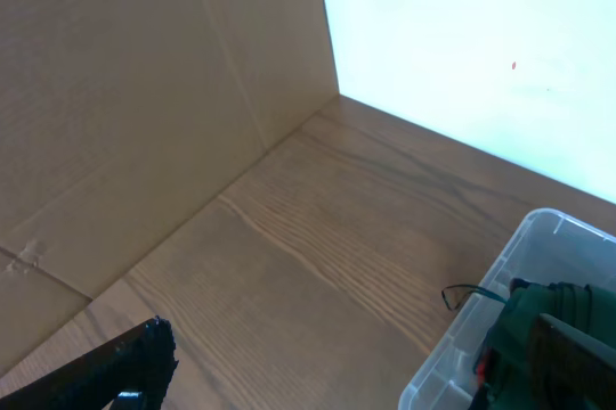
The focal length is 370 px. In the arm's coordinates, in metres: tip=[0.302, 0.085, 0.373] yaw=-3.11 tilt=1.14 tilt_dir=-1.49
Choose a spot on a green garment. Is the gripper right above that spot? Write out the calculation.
Green garment: pixel (613, 319)
Going straight down, the gripper lands: below the image
Error right in the image: about 0.205 m
Error up in the image: about 0.086 m
Image right, in the arm's axes = (cos(yaw), sin(yaw)) = (cos(-3.11), sin(-3.11)) = (-1.000, -0.032)
Image up, in the arm's axes = (-sin(yaw), cos(yaw)) = (0.032, -1.000)
Move = error right * image right + error up * image up = 0.205 * (-1.000, -0.032) + 0.086 * (0.032, -1.000) = (-0.202, -0.093) m
New position = tip + move = (0.302, 0.085) + (-0.202, -0.093) = (0.100, -0.008) m
Distance to move = sqrt((-0.202)^2 + (-0.093)^2) = 0.222 m
Lined up (within 0.02 m)? 0.222 >= 0.02, so no
